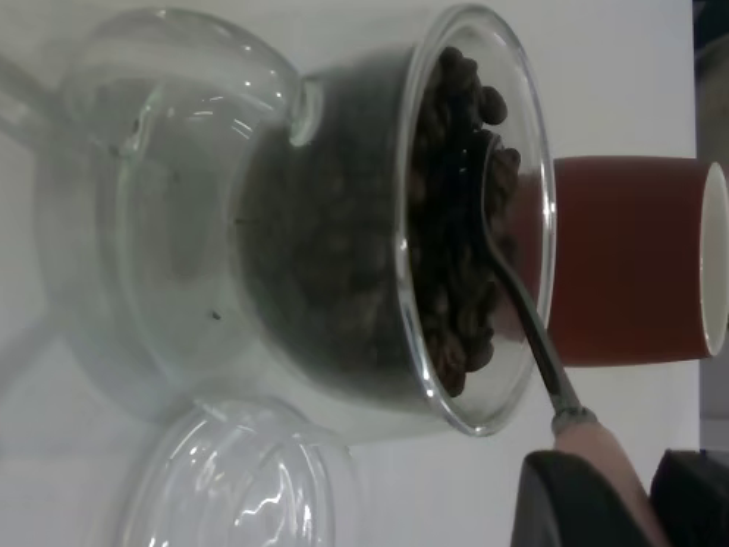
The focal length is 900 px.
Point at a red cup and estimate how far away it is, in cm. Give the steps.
Location: (643, 223)
Edges: (638, 157), (638, 362)
Size in the image = 362 - 157 = 205 px
Actual size ≈ 8.3 cm
Depth = focal length × actual size / size in the image = 900 × 8.3 / 205 = 36.4 cm
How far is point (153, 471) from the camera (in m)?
0.218
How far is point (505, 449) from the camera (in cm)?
41.7
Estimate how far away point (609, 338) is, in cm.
36.1
